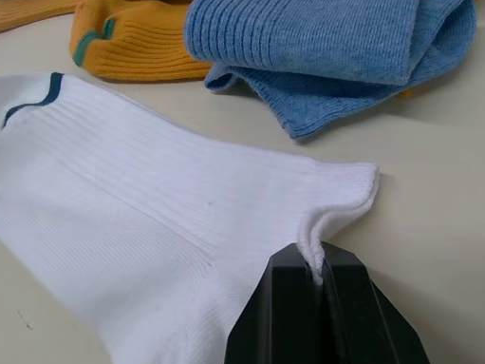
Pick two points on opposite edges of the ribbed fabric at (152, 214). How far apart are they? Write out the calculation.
True size ≈ 8.9 cm
Edges: (111, 357), (178, 127)
Apparent size = sqrt((178 - 111)^2 + (357 - 127)^2) = 240 px
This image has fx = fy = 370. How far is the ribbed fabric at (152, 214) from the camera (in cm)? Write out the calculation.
Distance from the camera = focal length * true size / apparent size = 370 * 8.9 / 240 = 13.7 cm
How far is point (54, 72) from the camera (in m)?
0.21
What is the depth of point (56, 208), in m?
0.15
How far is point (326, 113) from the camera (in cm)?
13.1
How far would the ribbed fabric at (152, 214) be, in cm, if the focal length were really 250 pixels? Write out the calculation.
Distance from the camera = focal length * true size / apparent size = 250 * 8.9 / 240 = 9.3 cm
